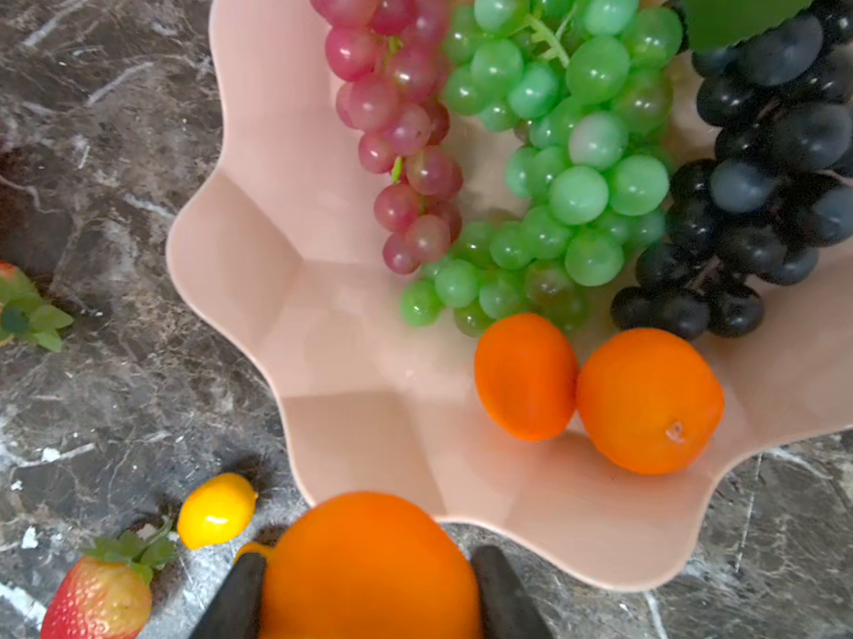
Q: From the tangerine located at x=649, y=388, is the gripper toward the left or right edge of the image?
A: left
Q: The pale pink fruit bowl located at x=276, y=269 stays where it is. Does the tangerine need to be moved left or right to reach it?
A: left
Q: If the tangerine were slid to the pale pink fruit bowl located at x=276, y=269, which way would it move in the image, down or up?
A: up
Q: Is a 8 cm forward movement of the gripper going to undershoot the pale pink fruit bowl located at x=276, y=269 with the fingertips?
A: Yes.
